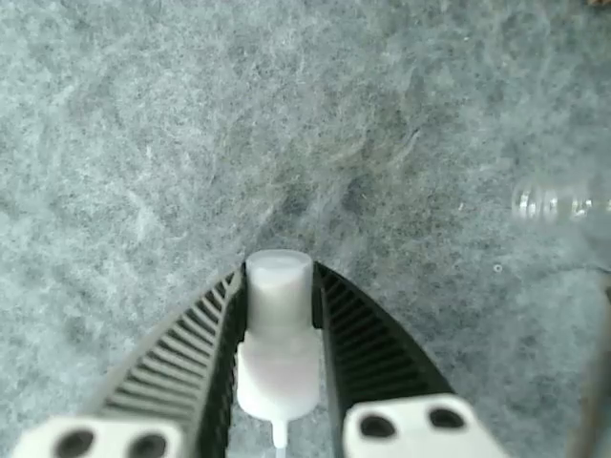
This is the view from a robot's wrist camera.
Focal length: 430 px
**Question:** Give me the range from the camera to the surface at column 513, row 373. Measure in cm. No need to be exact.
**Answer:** Approximately 14 cm

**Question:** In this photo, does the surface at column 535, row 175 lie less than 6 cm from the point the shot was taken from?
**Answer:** No

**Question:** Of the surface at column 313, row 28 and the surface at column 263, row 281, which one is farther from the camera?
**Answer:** The surface at column 313, row 28

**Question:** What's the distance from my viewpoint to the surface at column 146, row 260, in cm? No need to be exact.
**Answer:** Approximately 15 cm

